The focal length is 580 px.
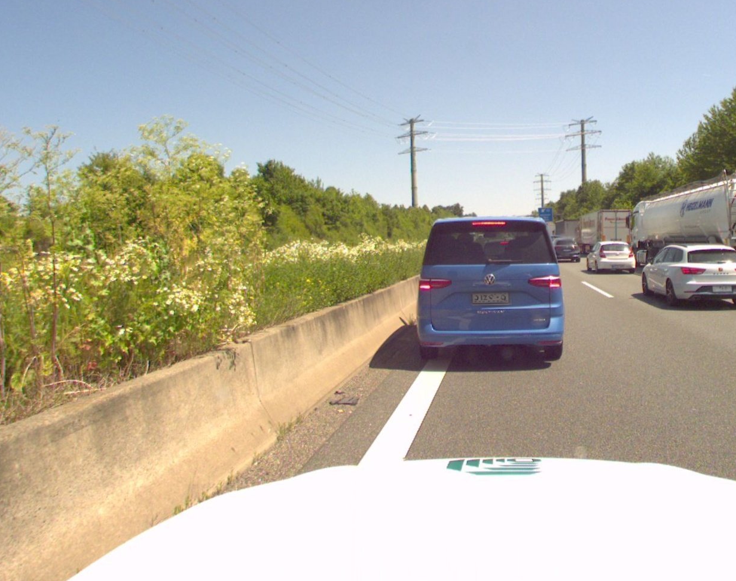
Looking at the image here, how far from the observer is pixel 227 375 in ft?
14.8

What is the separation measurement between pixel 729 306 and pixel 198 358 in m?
11.8

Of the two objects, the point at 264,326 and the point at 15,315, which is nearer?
the point at 15,315

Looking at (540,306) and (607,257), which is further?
(607,257)

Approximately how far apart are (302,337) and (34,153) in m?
2.94

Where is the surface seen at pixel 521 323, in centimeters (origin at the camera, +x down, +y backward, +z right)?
(40, -690, 189)

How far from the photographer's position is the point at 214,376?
437 centimetres

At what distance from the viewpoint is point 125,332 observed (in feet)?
14.4

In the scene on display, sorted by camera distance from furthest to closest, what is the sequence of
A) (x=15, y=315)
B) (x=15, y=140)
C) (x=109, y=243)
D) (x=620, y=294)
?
(x=109, y=243)
(x=620, y=294)
(x=15, y=315)
(x=15, y=140)

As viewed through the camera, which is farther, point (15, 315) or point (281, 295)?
point (281, 295)

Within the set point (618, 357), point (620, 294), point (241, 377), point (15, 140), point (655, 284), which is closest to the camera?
point (15, 140)

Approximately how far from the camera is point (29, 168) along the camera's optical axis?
3.75 metres

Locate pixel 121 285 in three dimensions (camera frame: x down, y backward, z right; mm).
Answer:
(-61, -4827, -1770)

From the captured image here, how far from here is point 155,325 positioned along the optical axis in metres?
4.27

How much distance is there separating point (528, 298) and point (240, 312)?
3.67 m

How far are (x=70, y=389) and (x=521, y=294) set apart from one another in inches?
191

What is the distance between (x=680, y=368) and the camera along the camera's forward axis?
20.5 feet

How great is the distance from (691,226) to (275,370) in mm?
21325

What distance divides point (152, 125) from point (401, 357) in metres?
4.29

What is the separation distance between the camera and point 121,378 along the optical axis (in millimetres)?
4094

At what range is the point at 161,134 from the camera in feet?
16.0

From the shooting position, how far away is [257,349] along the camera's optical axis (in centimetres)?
500

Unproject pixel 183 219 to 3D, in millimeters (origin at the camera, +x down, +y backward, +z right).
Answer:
(-581, -5001, -1406)
